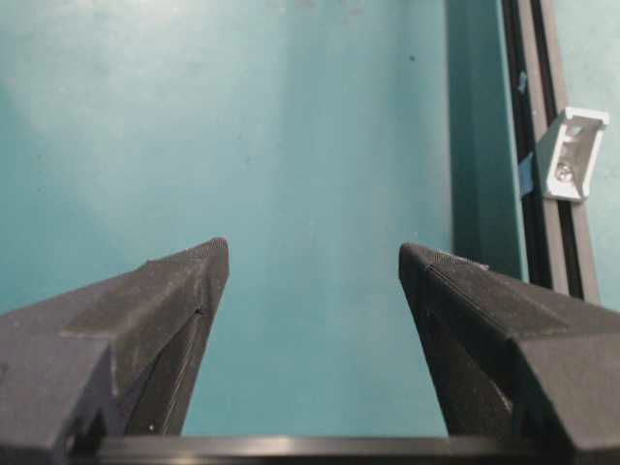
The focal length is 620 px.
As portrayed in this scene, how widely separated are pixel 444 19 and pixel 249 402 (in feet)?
0.82

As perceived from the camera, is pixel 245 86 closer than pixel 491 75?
Yes

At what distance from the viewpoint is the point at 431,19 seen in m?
0.36

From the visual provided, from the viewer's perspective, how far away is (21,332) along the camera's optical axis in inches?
3.57

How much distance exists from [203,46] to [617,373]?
0.28 meters

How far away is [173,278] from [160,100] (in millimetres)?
206

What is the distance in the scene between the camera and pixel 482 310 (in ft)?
0.36

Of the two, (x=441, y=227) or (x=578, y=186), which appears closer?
(x=578, y=186)

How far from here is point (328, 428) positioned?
0.788 ft

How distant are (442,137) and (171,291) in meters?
0.23

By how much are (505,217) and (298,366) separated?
12.7 cm

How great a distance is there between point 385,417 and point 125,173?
0.517ft

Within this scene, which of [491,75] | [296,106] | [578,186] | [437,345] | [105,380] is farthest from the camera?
[491,75]

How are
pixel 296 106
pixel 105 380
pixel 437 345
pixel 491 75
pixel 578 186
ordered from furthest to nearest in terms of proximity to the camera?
pixel 491 75 > pixel 296 106 > pixel 578 186 > pixel 437 345 > pixel 105 380

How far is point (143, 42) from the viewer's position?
32.5cm

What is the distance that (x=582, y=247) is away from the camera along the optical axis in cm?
25.2

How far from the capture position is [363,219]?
0.29 m

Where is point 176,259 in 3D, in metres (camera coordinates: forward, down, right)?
(0.138, 0.007, -0.027)

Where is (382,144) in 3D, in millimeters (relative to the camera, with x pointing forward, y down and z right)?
(312, -42, 42)

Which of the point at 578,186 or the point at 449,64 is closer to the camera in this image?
the point at 578,186

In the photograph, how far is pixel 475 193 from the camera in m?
0.30

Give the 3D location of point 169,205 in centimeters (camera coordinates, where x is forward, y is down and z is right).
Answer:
(28.0, -1.0, -5.9)

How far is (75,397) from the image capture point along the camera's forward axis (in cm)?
8.8
